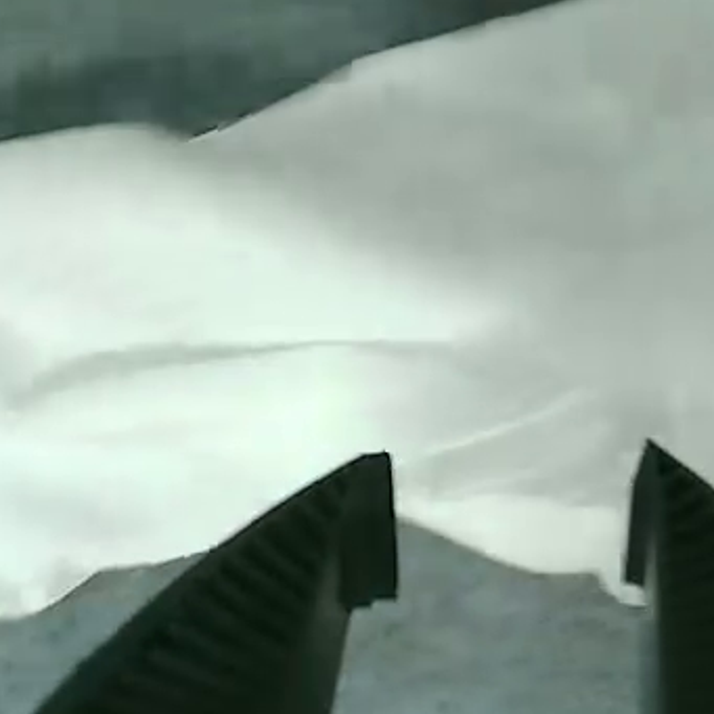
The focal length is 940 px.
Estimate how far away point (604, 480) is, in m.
0.212
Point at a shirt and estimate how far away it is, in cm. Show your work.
Pixel: (620, 235)
Opposite edges: (435, 39), (583, 572)
Size in the image = √((583 - 435)² + (572 - 39)²) = 553 px
Real size ≈ 12.3 cm
Depth = focal length · real size / size in the image = 940 · 12.3 / 553 = 20.9 cm
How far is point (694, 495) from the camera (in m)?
0.118
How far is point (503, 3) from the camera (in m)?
0.185
